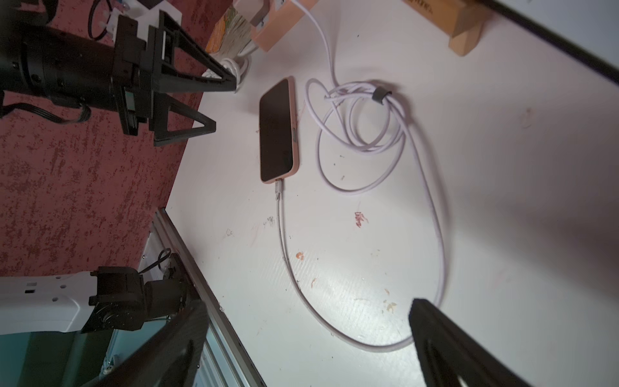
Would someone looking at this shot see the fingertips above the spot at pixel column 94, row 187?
no
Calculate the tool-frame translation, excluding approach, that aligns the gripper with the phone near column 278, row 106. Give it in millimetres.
left by 46 / up by 43
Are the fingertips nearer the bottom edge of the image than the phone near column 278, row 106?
yes
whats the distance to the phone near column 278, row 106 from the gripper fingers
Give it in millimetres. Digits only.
312
